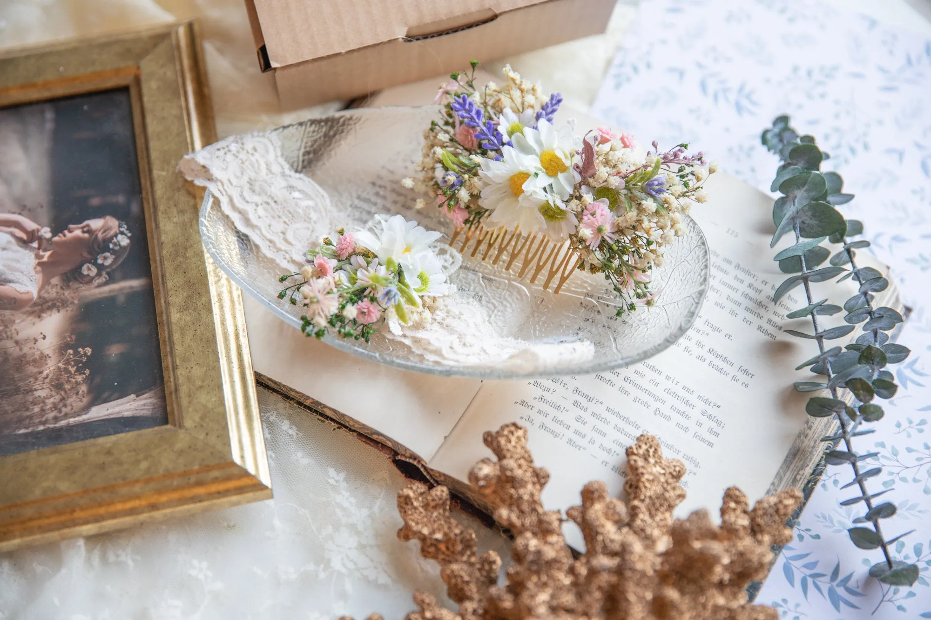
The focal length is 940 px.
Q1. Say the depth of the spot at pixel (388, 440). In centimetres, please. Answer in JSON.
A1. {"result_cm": 36.0}

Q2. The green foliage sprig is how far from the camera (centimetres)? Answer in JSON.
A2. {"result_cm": 36.0}

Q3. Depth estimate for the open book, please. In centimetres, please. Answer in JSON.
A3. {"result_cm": 36.1}

